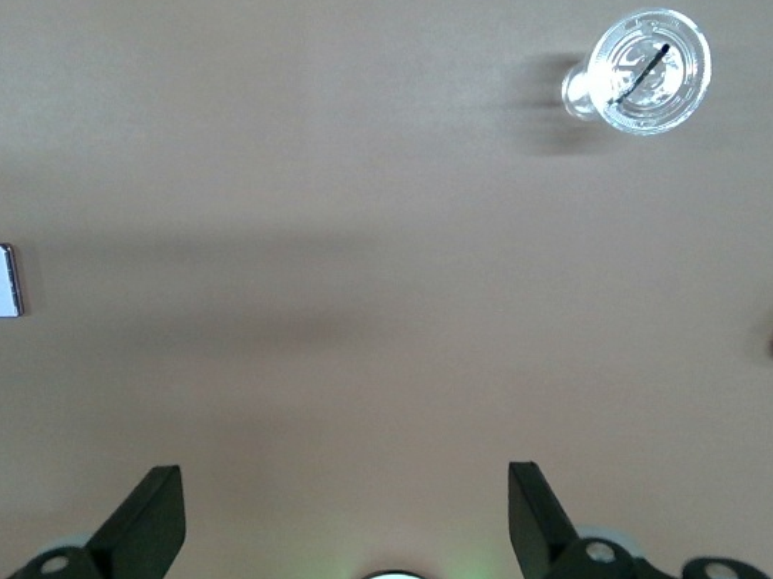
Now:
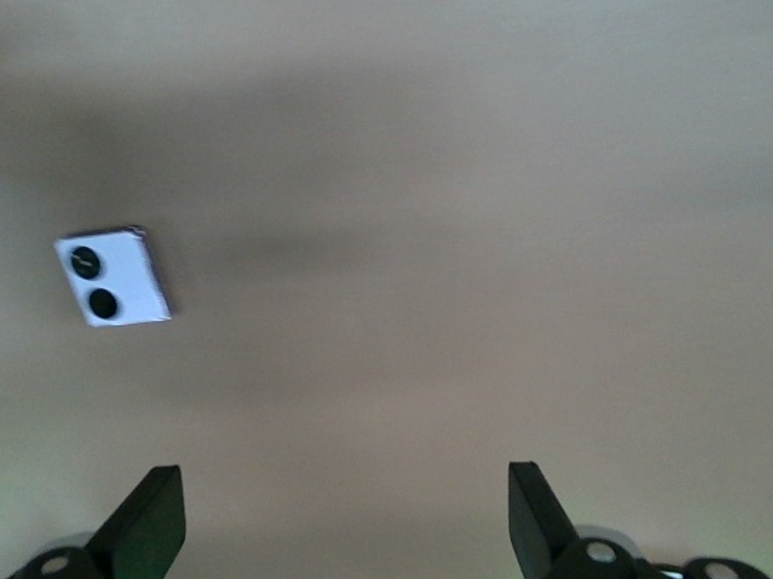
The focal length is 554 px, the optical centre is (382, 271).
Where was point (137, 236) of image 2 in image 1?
[6, 250]
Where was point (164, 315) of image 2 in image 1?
[16, 312]
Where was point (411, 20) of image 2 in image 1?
[208, 128]
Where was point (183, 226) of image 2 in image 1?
[42, 247]
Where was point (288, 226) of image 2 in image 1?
[118, 255]
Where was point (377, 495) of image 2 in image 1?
hidden
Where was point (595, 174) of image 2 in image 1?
[326, 239]
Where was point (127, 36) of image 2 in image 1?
[24, 114]
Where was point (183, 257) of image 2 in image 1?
[38, 271]
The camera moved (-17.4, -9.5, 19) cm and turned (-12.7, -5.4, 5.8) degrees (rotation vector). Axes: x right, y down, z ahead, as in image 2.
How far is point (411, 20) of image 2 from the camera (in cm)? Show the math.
In image 1: (208, 128)
Lens distortion: small
With the camera's turn undone = (208, 128) rotated by (12.7, 5.4, -5.8) degrees = (232, 10)
Shift in x = 232 − 411 = -179 px
Pixels from centre = 232 − 382 = -150 px
Depth = (focal length × move right − pixels from centre × move ahead) / shift = (554 × (-17.4) − (-150) × 19) / (-179) = (-9639.6 − (-2850)) / (-179) = -6789.6 / (-179) = 37.9 cm
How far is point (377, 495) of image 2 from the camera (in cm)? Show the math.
In image 1: hidden, so can't triangulate
Estimated depth ≈ 57.2 cm
